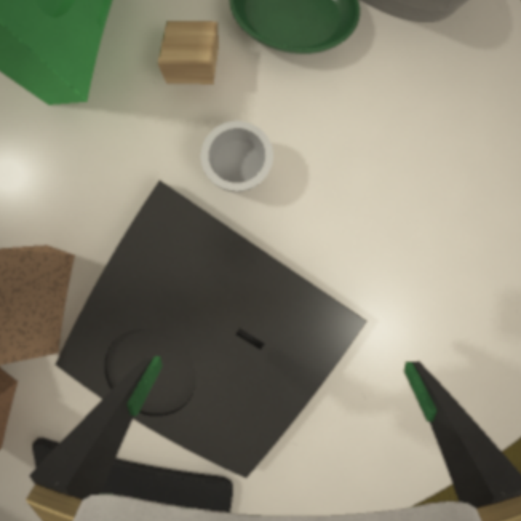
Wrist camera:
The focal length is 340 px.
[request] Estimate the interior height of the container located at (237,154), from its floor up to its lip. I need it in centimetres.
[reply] 1.8 centimeters
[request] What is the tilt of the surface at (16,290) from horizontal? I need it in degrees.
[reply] 67°
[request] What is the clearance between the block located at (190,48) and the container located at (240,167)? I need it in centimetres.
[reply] 3.2 centimeters
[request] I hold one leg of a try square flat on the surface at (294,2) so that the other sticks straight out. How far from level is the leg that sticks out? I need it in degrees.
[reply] 90°
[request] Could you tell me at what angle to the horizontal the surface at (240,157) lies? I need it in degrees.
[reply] 0°
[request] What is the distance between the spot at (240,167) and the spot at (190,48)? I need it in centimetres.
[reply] 6.8 centimeters
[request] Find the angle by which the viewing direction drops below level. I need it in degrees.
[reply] 84°
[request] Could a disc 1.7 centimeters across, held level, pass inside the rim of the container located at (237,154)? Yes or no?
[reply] Yes
